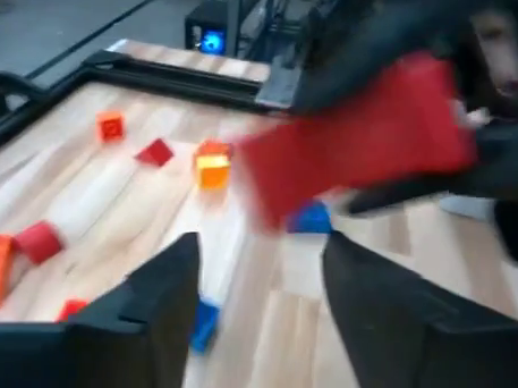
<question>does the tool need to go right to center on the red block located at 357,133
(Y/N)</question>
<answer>Y.</answer>
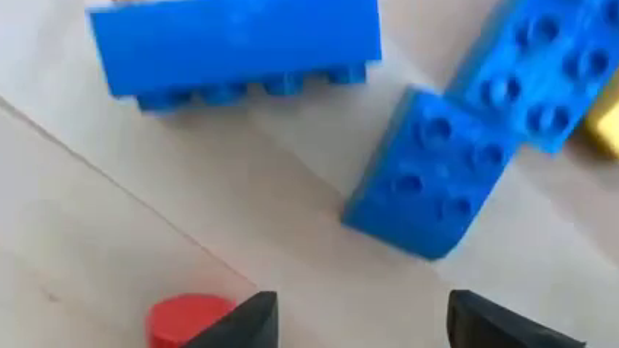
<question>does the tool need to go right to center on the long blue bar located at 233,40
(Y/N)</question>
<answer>N.</answer>
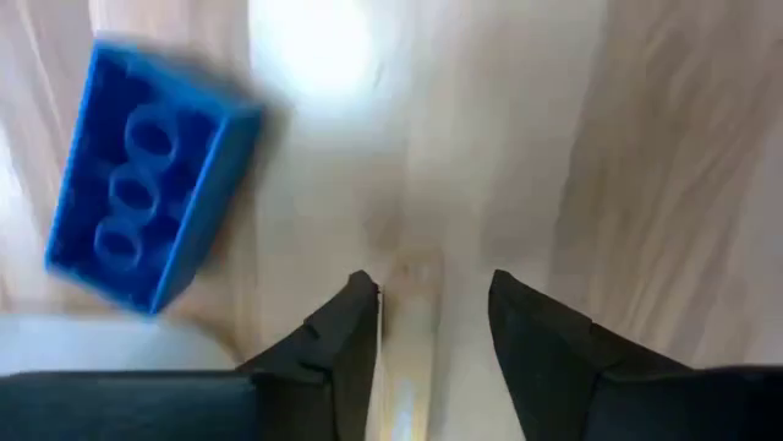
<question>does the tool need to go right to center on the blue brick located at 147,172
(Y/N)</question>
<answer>N.</answer>
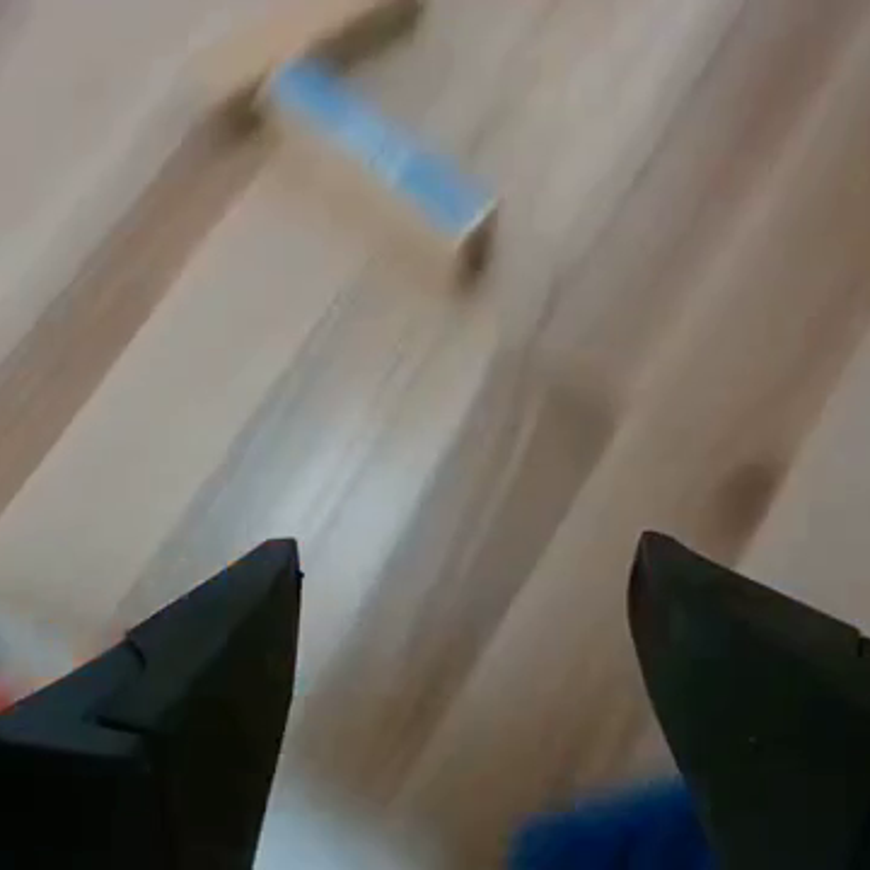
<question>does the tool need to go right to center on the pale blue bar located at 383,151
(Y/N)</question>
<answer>N.</answer>
